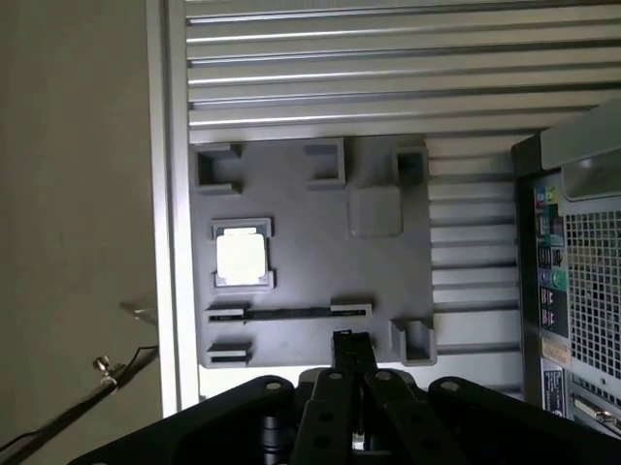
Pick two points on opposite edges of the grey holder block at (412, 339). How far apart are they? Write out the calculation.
Actual size ≈ 3.9 cm
Endpoints: (412, 321), (414, 366)
Apparent size = √((414 - 412)² + (366 - 321)²) = 45 px
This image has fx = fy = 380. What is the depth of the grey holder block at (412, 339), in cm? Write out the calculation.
Distance from the camera = focal length × actual size / apparent size = 380 × 3.9 / 45 = 32.9 cm
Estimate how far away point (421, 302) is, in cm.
34.1
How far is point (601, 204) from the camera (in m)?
0.25
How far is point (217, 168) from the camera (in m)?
0.34
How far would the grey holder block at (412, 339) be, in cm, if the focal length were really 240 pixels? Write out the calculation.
Distance from the camera = focal length × actual size / apparent size = 240 × 3.9 / 45 = 20.8 cm
